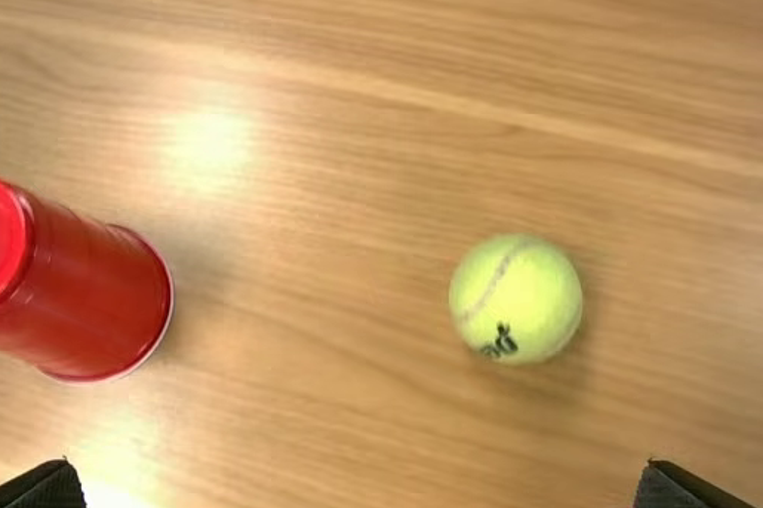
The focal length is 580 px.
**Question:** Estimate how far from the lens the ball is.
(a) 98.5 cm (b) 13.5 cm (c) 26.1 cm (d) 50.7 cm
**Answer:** (c)

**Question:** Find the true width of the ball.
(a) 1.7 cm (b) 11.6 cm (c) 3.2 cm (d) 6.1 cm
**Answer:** (d)

